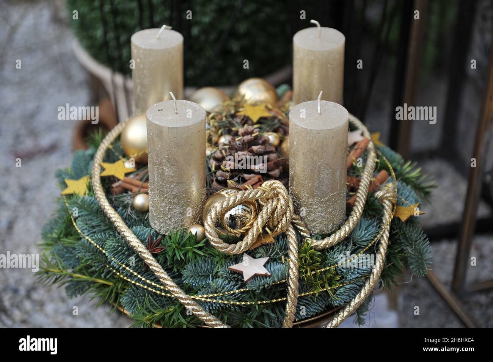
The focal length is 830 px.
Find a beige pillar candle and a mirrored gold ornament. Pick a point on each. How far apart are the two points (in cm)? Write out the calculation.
Beige pillar candle: pixel (176, 164), depth ≈ 89.7 cm
Mirrored gold ornament: pixel (233, 215), depth ≈ 92.1 cm
Offset across the image ≈ 8.3 cm
Depth offset = 92.1 − 89.7 = 2.4 cm
Total distance = √(offset across the image² + depth offset²) = √(8.3² + 2.4²) = 8.6 cm
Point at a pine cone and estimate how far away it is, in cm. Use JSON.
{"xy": [246, 160], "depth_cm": 96.6}
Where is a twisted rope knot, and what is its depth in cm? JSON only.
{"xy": [266, 218], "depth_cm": 90.0}
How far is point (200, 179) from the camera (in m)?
0.926
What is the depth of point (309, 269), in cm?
90.0
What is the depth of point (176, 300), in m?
0.921
